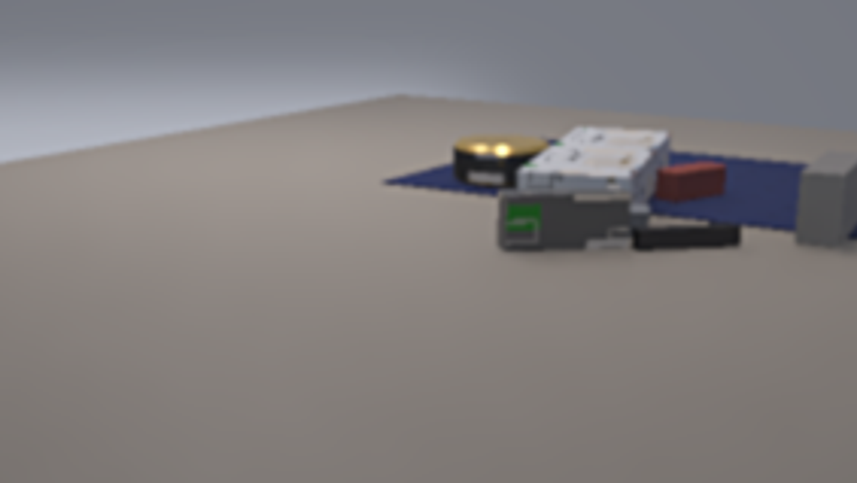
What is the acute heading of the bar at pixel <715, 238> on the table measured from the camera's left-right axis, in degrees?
15 degrees
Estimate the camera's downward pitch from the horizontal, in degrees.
12 degrees
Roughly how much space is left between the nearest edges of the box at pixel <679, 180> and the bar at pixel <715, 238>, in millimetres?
145 mm
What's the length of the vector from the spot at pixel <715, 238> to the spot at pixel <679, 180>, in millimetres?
163 mm
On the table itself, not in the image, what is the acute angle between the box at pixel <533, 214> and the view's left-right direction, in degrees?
14 degrees
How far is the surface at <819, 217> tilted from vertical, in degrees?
0 degrees
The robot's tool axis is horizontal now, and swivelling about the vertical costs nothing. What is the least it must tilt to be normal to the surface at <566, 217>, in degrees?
0 degrees
